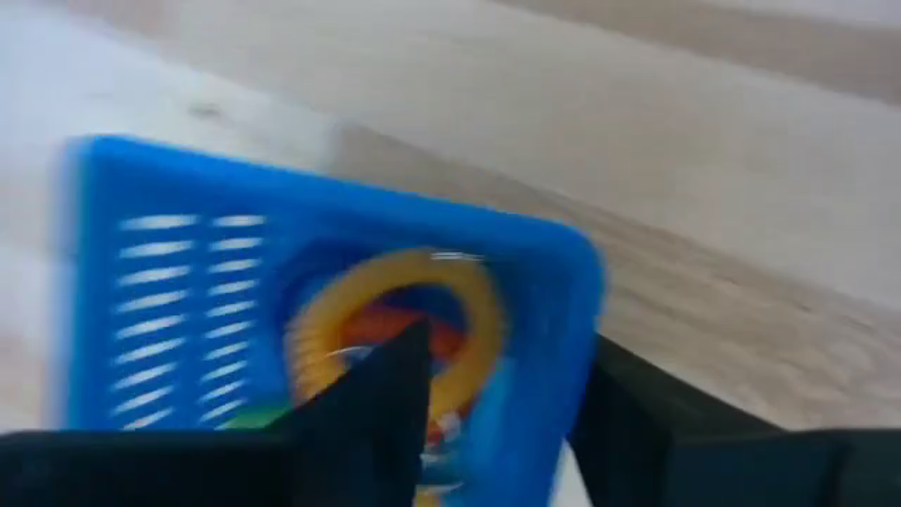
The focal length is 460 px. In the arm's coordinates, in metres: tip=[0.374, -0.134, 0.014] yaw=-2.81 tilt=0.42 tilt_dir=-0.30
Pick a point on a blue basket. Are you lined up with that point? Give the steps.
Blue basket: pixel (202, 227)
Spot straight below the gripper: (497, 334)
Error right in the image: about -0.078 m
Error up in the image: about 0.027 m
Image right, in the arm's axes = (cos(yaw), sin(yaw)) = (cos(-2.81), sin(-2.81)) = (-0.946, -0.326)
Image up, in the arm's axes = (-sin(yaw), cos(yaw)) = (0.326, -0.946)
Move = error right * image right + error up * image up = -0.078 * (-0.946, -0.326) + 0.027 * (0.326, -0.946) = (0.083, 0.000) m
Target = tip + move = (0.374, -0.134) + (0.083, 0.000) = (0.457, -0.134) m
Distance to move = sqrt(0.083^2 + 0.000^2) = 0.083 m
Lined up (within 0.02 m)? 0.083 >= 0.02, so no
